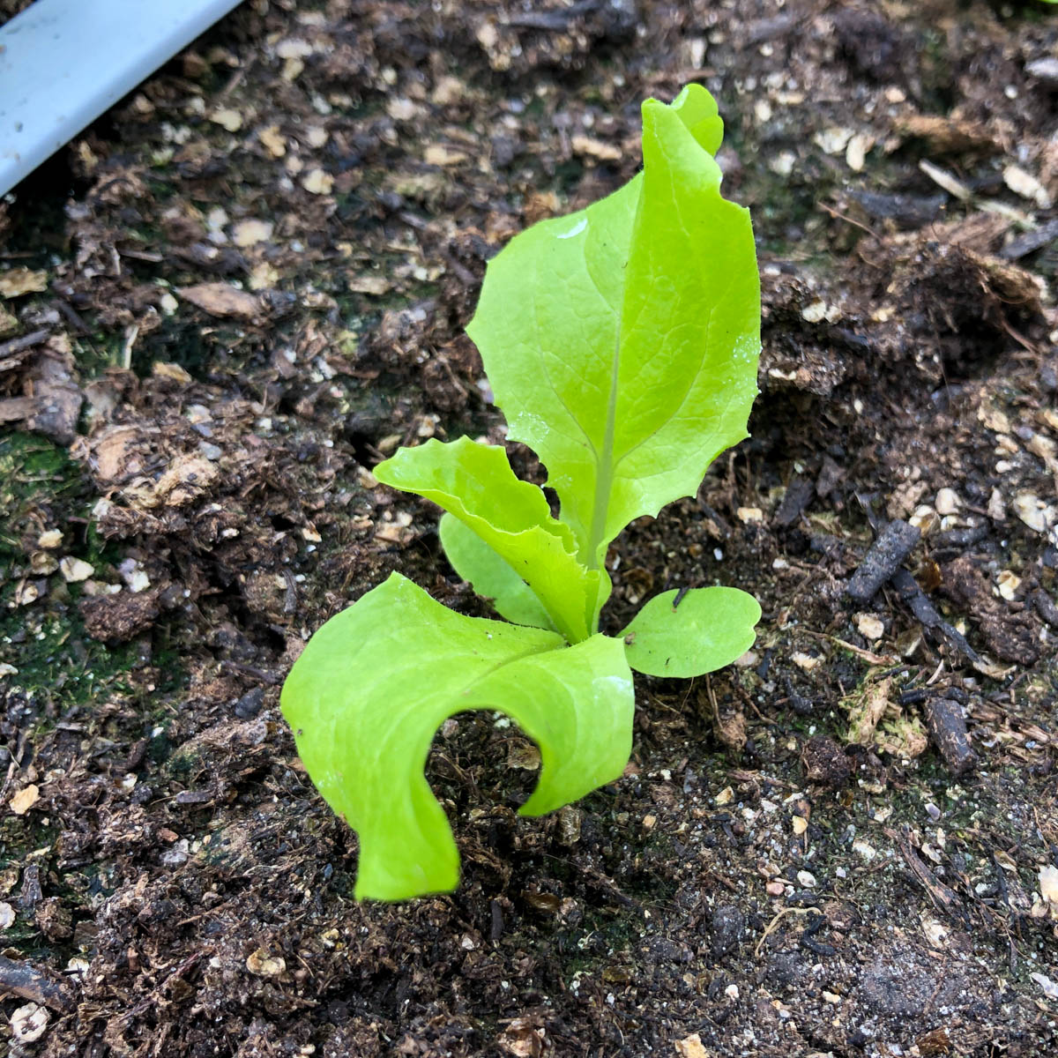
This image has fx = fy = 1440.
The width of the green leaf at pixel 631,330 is 1 inch.
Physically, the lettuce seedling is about 4 inches in length.
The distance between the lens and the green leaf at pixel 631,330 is 6 inches.
